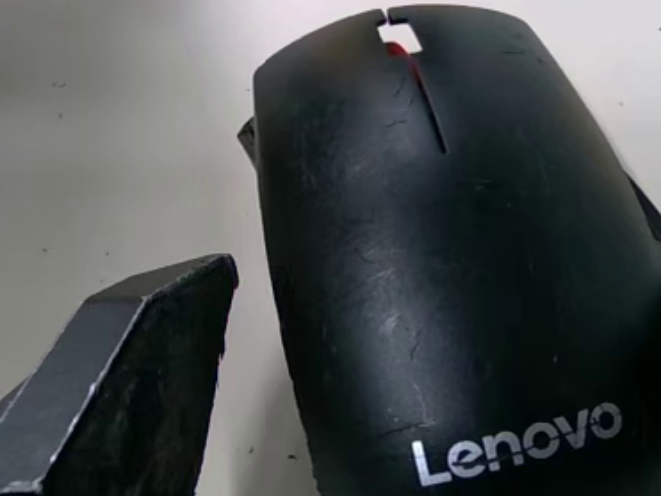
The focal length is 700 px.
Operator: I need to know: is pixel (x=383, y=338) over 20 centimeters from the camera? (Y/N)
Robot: N.
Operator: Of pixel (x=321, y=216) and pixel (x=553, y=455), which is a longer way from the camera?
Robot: Pixel (x=321, y=216).
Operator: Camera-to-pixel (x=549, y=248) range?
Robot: ~9.5 centimeters.
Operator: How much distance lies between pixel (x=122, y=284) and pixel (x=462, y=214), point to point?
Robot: ~4.6 centimeters.
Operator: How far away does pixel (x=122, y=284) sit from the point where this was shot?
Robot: ~8.2 centimeters.
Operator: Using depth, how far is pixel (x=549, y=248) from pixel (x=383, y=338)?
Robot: ~2.7 centimeters.
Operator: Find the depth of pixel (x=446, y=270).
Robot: ~9.4 centimeters.
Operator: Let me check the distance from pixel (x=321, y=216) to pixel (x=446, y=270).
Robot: ~2.4 centimeters.
